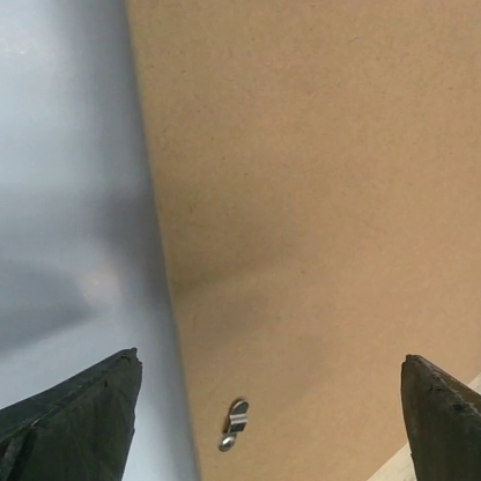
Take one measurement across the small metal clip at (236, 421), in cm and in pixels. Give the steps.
Real size ~ 2.4 cm
Edge pixels: (228, 450), (243, 399)
Size in pixels = sqrt((243 - 228)**2 + (450 - 399)**2) = 53 px
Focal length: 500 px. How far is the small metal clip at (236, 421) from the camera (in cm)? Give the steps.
Distance from the camera = focal length * real size / size in pixels = 500 * 2.4 / 53 = 22.6 cm
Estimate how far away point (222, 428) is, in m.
0.207
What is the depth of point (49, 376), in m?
0.166
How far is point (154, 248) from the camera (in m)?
0.174
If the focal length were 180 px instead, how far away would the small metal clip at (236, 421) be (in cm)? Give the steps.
Distance from the camera = focal length * real size / size in pixels = 180 * 2.4 / 53 = 8.2 cm
